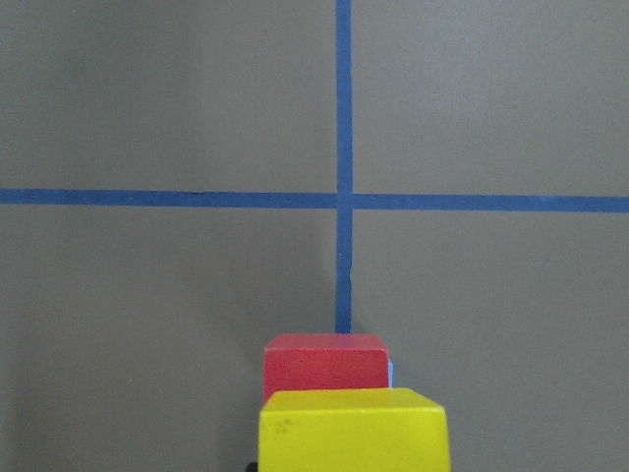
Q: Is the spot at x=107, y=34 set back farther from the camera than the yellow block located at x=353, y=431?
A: Yes
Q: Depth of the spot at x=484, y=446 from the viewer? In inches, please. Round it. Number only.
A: 11
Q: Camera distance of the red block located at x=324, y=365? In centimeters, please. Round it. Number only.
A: 18
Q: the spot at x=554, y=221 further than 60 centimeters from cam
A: No
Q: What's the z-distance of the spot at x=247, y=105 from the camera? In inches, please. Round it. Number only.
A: 12
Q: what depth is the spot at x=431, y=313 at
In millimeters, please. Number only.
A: 281
